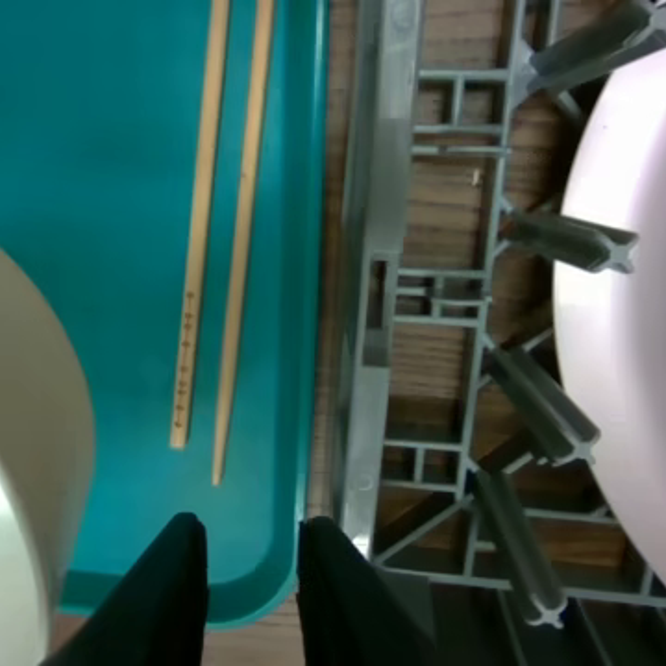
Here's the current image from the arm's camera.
How far ahead of the fingertips, in the direction they point, is the chopstick at [261, 52] (centimeters)? Roughly is fine. Reply in plain English.
Answer:
The gripper's remaining advance to be level with the chopstick at [261, 52] is 18 centimeters.
Does pointing the jaws straight at the chopstick at [261, 52] require an upward or a downward shift in the gripper camera image? Reply in plain English.
Answer:
Pointing the TCP at the chopstick at [261, 52] means moving it in the image up.
